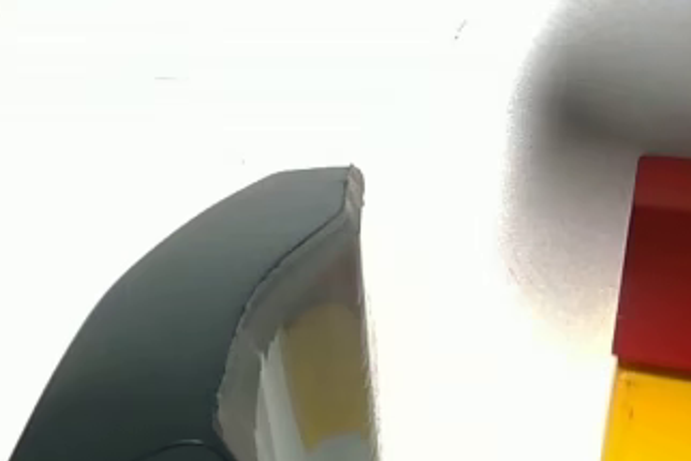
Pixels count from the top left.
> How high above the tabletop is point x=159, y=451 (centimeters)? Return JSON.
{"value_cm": 17.4}
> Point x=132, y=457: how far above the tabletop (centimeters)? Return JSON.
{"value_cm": 17.5}
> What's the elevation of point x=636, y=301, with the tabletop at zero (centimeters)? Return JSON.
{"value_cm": 4.0}
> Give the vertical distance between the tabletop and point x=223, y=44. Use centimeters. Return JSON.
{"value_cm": 0.0}
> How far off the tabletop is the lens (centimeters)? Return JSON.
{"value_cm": 22.5}
